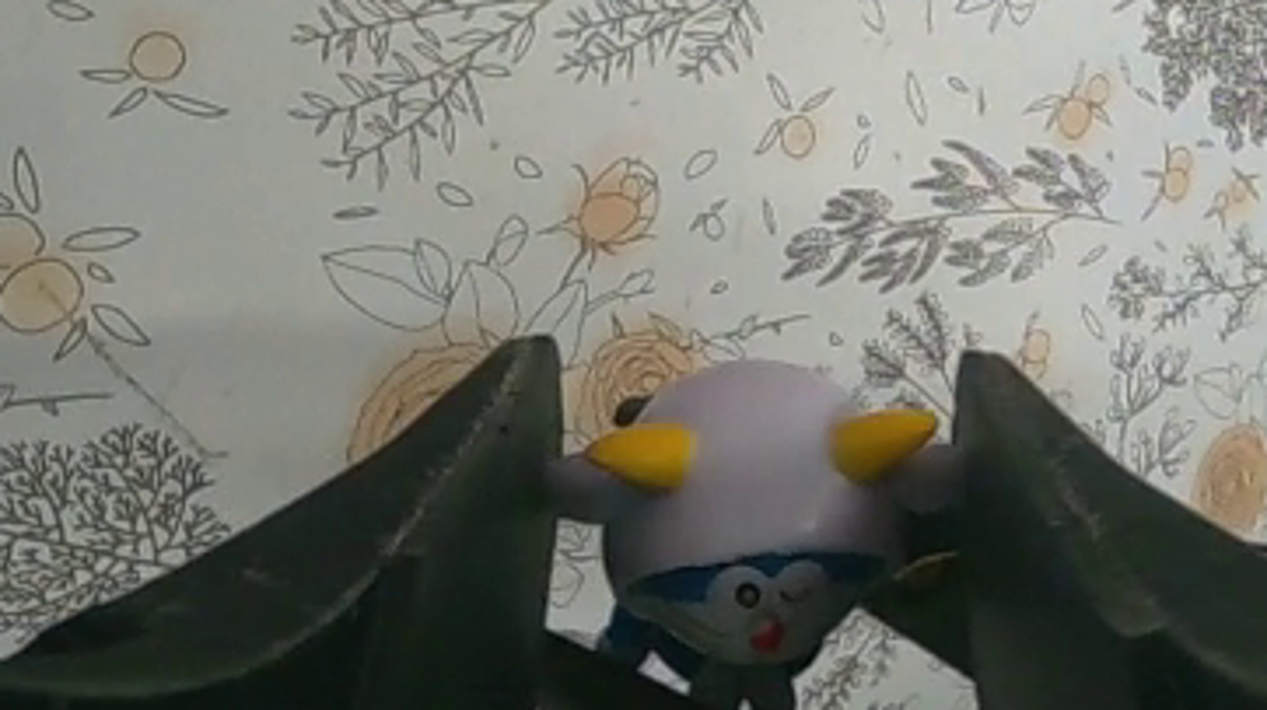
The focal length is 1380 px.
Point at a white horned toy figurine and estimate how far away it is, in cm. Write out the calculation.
Location: (750, 501)
Edge pixels: (624, 427), (860, 601)
Span in the image = sqrt((860 - 624)^2 + (601 - 427)^2) = 293 px
Actual span: about 2.7 cm
Depth = focal length * actual span / span in the image = 1380 * 2.7 / 293 = 12.7 cm
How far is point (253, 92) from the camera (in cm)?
23.0
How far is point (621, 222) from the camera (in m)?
0.276
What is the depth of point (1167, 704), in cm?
6.8
